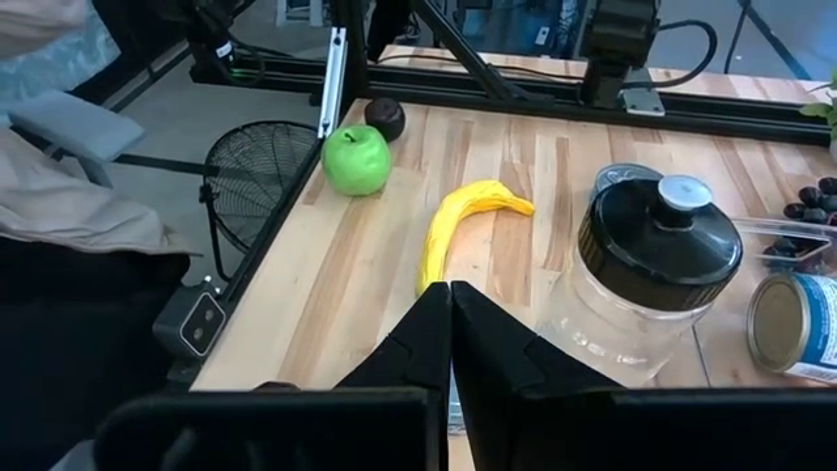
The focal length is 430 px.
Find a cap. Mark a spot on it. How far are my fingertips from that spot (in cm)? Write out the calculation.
Where the fingertips would meet: at (457, 305), depth: about 10.9 cm
Cap: at (661, 249), depth: about 17.7 cm
Ahead = object depth - fingertip depth = 17.7 - 10.9 = 6.8 cm
Right of the fingertips: about 9.2 cm
Down from the fingertips: about -1.1 cm
Total distance = sqrt(ahead^2 + right^2 + down^2) = sqrt(6.8^2 + 9.2^2 + (-1.1)^2) = 11.5 cm
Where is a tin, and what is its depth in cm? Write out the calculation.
Position in the image: (791, 313)
Opposite edges: (791, 274), (791, 374)
Apparent span = 374 - 274 = 100 px
Real span: about 7.6 cm
Depth = focal length * real span / apparent span = 430 * 7.6 / 100 = 32.7 cm
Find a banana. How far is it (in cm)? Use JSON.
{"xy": [480, 196], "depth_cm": 46.5}
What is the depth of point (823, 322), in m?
0.298
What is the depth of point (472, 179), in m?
0.525
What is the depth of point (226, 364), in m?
0.365
